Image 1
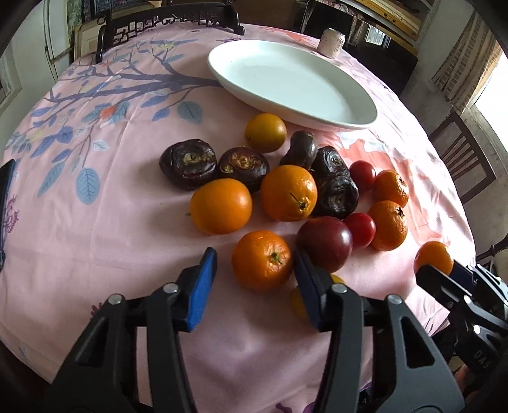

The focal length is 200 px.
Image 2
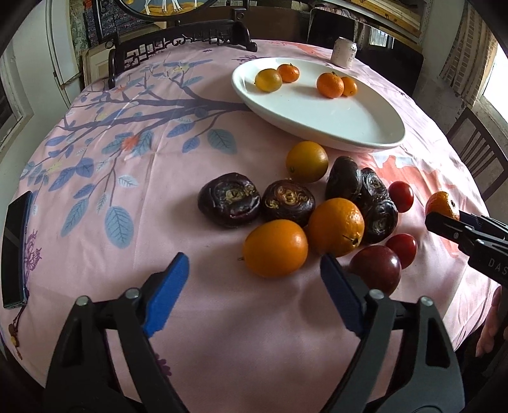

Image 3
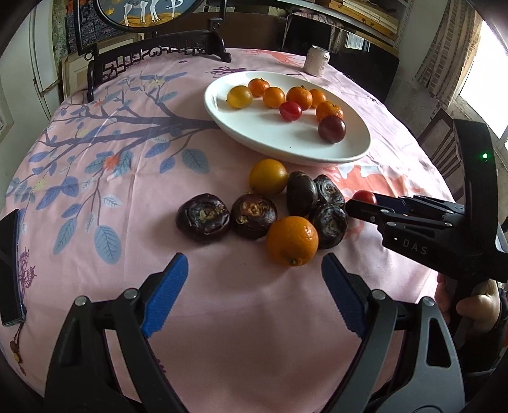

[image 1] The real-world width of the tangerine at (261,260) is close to 3.5 cm.
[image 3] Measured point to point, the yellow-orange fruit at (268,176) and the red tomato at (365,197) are 10.7 cm apart.
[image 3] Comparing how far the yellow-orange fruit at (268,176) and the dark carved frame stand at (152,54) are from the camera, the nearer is the yellow-orange fruit.
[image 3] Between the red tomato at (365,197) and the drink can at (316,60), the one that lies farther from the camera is the drink can.
